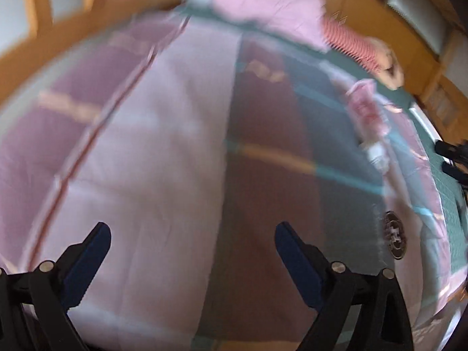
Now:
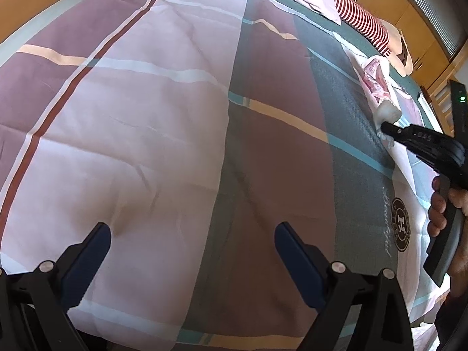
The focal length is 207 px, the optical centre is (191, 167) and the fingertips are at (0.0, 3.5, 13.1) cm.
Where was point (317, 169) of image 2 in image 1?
[306, 198]
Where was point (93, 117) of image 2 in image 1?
[113, 166]
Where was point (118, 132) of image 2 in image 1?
[136, 178]
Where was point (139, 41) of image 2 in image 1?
[145, 97]
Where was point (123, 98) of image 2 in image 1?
[137, 149]
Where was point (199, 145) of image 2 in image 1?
[202, 187]
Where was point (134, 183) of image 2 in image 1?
[150, 219]
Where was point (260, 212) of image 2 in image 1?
[257, 239]
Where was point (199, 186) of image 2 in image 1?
[204, 220]
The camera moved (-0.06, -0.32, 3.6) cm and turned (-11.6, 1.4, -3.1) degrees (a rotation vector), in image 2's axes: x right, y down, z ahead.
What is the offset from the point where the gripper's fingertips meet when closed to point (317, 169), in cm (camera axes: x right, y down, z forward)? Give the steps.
Same point in image 1: (306, 198)
Lens distortion: too large to triangulate
Estimated depth ≈ 17.1 cm
Right of the camera ≈ 12.0 cm
Down from the camera ≈ 0.2 cm
Offset = (right, down, depth) - fingertips = (12.0, 0.2, 17.1) - (0.0, 3.5, 13.1) = (12.0, -3.3, 4.0) cm
Between the fingers? no
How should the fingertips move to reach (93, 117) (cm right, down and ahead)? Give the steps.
Same point in image 1: (113, 166)
Lens distortion: too large to triangulate
Estimated depth ≈ 15.1 cm
Right of the camera ≈ -8.0 cm
Down from the camera ≈ -4.0 cm
Offset = (right, down, depth) - fingertips = (-8.0, -4.0, 15.1) - (0.0, 3.5, 13.1) = (-8.0, -7.5, 2.0) cm
Between the fingers? no
